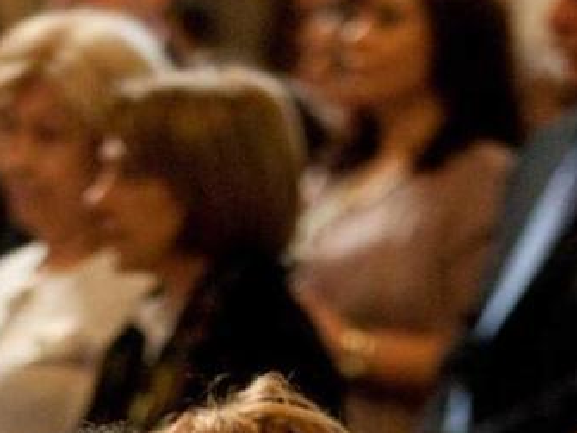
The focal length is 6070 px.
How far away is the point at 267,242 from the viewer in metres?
7.95

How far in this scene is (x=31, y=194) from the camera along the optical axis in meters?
9.03

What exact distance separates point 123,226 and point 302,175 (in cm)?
26

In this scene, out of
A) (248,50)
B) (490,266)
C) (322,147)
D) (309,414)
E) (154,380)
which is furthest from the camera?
(248,50)

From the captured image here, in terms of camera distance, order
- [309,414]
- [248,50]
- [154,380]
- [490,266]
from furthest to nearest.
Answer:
[248,50] → [490,266] → [154,380] → [309,414]

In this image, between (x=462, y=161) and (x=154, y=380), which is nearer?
(x=154, y=380)

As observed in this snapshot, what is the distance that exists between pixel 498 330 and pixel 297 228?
0.71m

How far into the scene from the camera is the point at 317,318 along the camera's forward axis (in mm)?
9351

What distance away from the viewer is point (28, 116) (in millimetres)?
9135

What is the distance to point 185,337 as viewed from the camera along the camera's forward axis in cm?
770

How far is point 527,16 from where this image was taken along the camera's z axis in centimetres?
1599

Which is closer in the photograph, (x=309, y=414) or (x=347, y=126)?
(x=309, y=414)

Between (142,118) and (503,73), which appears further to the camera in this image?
(503,73)

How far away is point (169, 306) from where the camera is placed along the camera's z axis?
809cm

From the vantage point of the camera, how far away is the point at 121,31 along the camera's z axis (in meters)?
9.32

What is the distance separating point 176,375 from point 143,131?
63cm

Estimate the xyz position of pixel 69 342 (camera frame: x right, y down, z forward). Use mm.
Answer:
(-311, 179, 8632)

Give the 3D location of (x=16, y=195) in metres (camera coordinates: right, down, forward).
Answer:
(-0.41, -0.03, 9.14)

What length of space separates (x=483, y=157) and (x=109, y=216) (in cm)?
158

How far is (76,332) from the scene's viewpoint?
341 inches

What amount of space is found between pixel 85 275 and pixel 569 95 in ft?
11.5

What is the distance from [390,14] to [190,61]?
10.5 feet

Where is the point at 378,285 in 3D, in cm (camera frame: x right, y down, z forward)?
(14, 11, 945)
